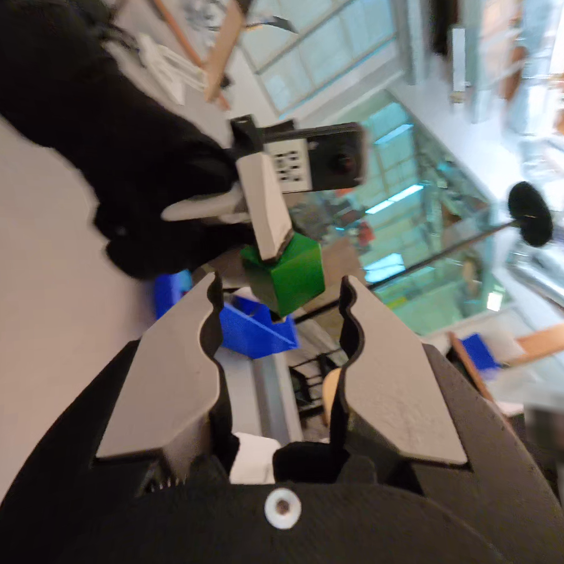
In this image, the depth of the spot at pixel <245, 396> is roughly 20.7 inches.
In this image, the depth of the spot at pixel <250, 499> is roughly 1.9 inches.
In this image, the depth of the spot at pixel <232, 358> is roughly 21.7 inches.
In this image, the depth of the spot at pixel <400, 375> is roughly 3.1 inches.
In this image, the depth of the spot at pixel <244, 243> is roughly 7.6 inches.
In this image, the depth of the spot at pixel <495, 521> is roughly 1.9 inches.
